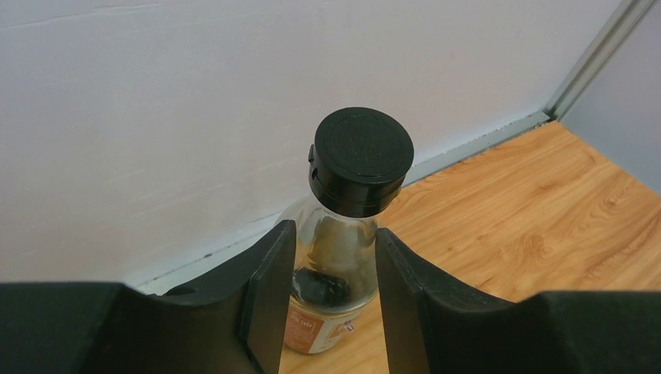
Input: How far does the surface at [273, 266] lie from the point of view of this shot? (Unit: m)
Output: 0.10 m.
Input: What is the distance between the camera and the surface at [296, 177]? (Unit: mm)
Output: 346 mm.
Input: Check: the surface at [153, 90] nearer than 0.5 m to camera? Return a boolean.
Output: True
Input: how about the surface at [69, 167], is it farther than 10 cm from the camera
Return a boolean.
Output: True
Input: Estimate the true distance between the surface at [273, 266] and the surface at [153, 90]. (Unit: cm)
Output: 16 cm.
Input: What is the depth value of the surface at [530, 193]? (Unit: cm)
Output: 45 cm.
